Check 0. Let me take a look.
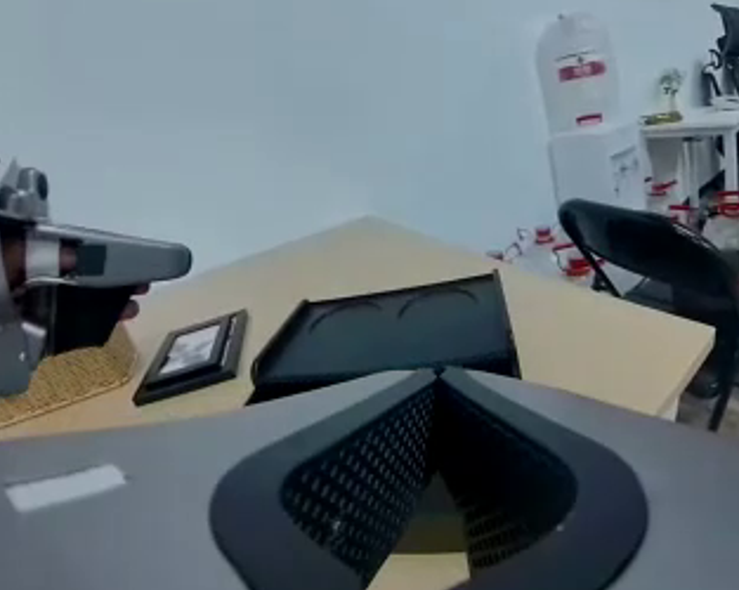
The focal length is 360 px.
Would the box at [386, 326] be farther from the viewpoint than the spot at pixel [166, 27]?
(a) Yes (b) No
(b)
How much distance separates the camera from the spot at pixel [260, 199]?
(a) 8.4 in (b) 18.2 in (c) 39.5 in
(c)
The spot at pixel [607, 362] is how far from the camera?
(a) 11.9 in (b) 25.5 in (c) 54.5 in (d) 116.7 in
(a)
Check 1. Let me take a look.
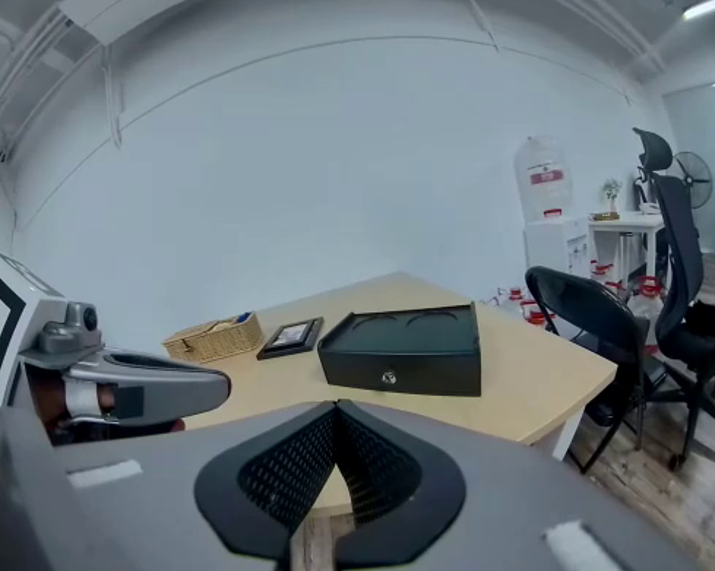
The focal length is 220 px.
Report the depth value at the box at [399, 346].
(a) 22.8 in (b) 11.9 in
(b)
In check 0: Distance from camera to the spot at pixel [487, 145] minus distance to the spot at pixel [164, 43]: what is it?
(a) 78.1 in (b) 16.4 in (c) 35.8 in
(b)
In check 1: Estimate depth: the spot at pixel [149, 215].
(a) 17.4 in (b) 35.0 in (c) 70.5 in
(b)
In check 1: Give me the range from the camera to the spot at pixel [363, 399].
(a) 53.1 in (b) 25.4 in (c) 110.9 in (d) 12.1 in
(d)
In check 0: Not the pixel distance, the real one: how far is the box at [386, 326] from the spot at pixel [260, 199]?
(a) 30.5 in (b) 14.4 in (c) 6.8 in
(a)
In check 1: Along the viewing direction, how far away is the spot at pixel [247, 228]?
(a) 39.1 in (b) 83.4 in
(a)
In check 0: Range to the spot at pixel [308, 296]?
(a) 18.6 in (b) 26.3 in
(b)
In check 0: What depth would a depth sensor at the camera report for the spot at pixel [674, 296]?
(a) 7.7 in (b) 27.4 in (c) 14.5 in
(b)
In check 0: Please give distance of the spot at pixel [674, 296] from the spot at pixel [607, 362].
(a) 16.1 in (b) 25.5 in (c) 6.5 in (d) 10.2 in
(b)
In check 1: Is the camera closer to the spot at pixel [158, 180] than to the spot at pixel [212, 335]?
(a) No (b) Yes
(a)
